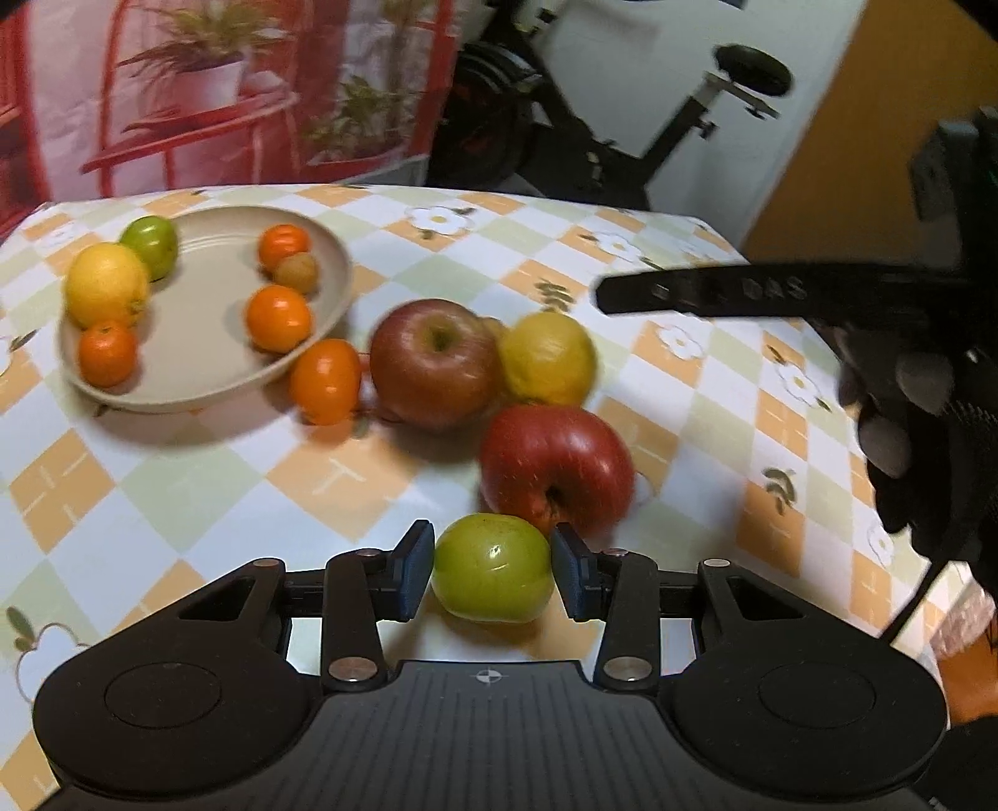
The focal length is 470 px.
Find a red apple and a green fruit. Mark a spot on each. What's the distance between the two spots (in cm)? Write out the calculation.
Red apple: at (557, 468), depth: about 18.7 cm
Green fruit: at (493, 568), depth: about 13.8 cm
Gap across the image: about 3.7 cm
Depth gap = 18.7 - 13.8 = 4.9 cm
Distance = sqrt(gap across the image^2 + depth gap^2) = sqrt(3.7^2 + 4.9^2) = 6.1 cm
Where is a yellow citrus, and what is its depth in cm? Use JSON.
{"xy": [547, 359], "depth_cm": 22.6}
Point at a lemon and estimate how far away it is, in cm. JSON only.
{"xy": [108, 284], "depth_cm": 18.8}
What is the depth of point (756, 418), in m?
0.316
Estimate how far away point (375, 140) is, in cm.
100.0
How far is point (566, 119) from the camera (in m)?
1.059
